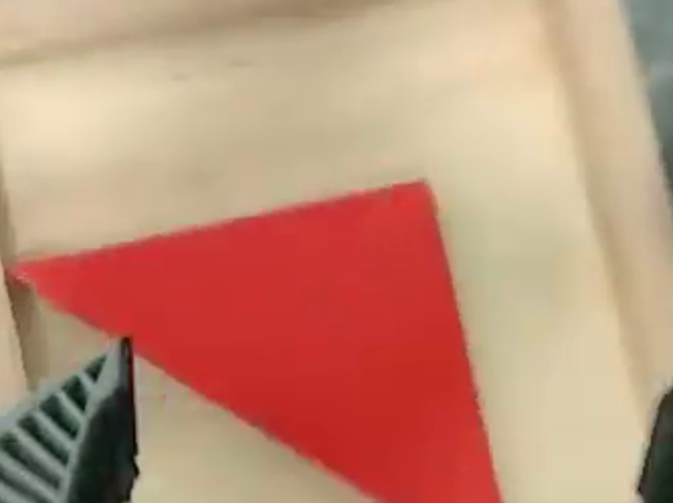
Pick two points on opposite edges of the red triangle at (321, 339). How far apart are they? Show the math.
Real size ≈ 4.7 cm
Opposite edges: (264, 431), (420, 183)
Size in the image = √((420 - 264)² + (431 - 183)²) = 293 px
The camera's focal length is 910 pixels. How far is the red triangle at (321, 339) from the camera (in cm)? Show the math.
Depth = focal length × real size / size in the image = 910 × 4.7 / 293 = 14.6 cm
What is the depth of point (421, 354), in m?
0.146
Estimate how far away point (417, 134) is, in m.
0.156
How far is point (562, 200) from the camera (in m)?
0.158
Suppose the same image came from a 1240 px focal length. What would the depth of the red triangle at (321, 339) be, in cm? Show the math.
Depth = focal length × real size / size in the image = 1240 × 4.7 / 293 = 19.9 cm
